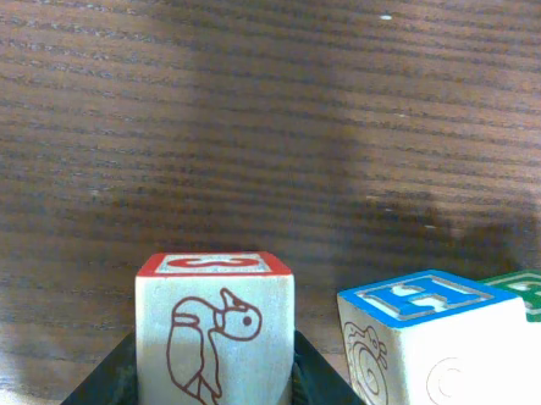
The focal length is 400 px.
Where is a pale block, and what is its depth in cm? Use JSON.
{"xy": [214, 297], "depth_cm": 7.5}
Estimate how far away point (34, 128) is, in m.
0.10
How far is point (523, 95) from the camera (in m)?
0.11
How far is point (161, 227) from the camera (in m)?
0.10
